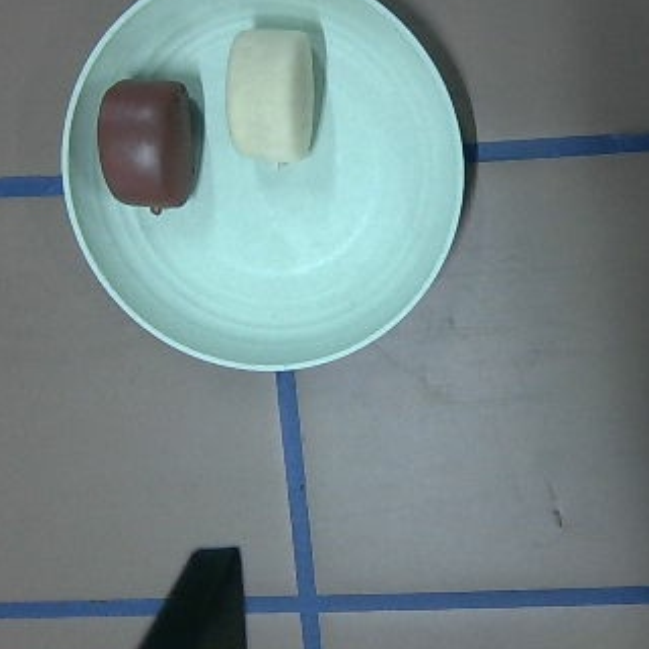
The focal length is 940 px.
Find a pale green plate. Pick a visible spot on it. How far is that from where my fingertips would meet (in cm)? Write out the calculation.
Where the fingertips would meet: at (524, 567), depth ≈ 16.0 cm
Pale green plate: at (286, 266), depth ≈ 48.7 cm
Forward = object depth - fingertip depth = 48.7 - 16.0 = 32.7 cm
Right of the fingertips ≈ -9.9 cm
Down from the fingertips ≈ -3.7 cm
Total distance = √(forward² + right² + down²) = √(32.7² + (-9.9)² + (-3.7)²) = 34.4 cm
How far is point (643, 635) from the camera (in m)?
0.50
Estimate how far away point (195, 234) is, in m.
0.49
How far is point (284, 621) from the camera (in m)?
0.52
